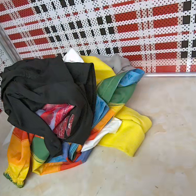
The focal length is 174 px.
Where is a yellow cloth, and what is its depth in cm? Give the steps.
Pixel: (132, 131)
Edges: (116, 149), (138, 112)
Apparent size = √((138 − 116)² + (149 − 112)²) = 43 px
Real size ≈ 10.2 cm
Distance = focal length × real size / apparent size = 174 × 10.2 / 43 = 41.3 cm
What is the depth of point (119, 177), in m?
0.38
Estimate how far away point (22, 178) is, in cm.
41.3
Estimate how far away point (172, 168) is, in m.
0.36
